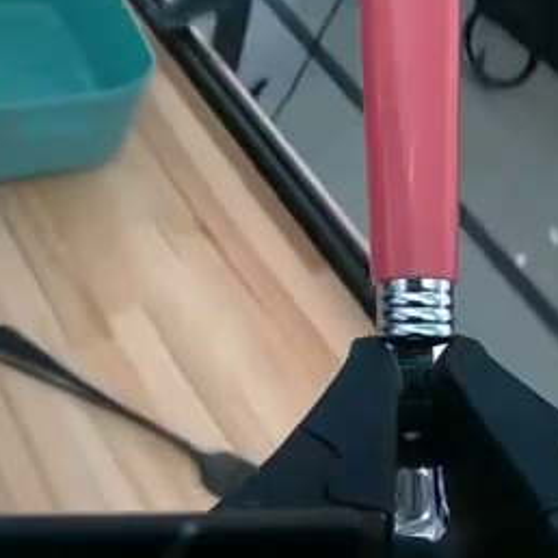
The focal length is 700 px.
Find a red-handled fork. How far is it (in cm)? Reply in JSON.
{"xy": [407, 70], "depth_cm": 10.5}
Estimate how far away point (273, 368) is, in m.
0.438
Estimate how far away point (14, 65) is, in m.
0.520
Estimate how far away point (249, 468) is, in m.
0.391
